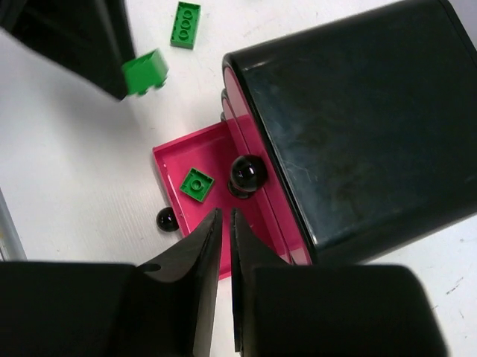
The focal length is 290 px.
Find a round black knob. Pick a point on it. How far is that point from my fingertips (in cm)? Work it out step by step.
Where the fingertips would meet: pixel (226, 215), depth ≈ 14.9 cm
Round black knob: pixel (166, 221), depth ≈ 34.3 cm
Forward = object depth − fingertip depth = 34.3 − 14.9 = 19.4 cm
Right of the fingertips ≈ -7.8 cm
Down from the fingertips ≈ 2.8 cm
Total distance = √(forward² + right² + down²) = √(19.4² + (-7.8)² + 2.8²) = 21.1 cm
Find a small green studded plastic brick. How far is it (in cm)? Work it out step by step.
Pixel: (196, 185)
Opposite edges: (185, 178), (208, 191)
Span in the image = √((208 − 185)² + (191 − 178)²) = 26 px
True span ≈ 3.2 cm
Distance from the camera = focal length × true span / span in the image = 290 × 3.2 / 26 = 35.7 cm
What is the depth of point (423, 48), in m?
0.228
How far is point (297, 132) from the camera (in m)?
0.208
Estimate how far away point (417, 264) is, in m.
0.385
